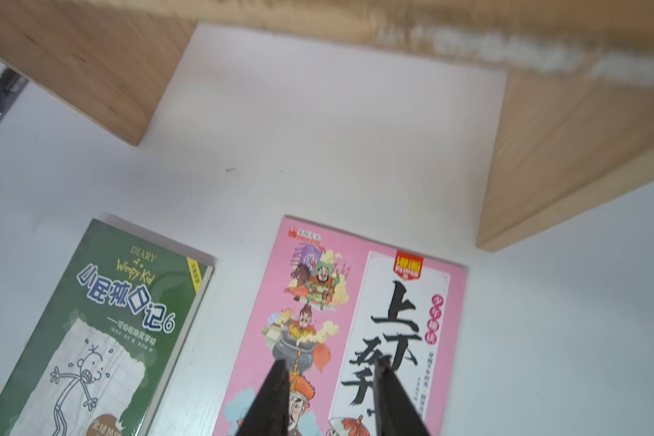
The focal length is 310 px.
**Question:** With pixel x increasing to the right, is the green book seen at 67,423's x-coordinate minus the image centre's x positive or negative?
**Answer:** Negative.

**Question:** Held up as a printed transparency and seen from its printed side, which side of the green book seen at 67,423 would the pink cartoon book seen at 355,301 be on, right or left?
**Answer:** Right.

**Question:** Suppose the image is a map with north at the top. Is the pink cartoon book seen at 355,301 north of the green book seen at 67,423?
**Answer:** Yes.

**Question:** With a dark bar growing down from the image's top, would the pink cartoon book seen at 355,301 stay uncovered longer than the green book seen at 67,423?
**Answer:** No.

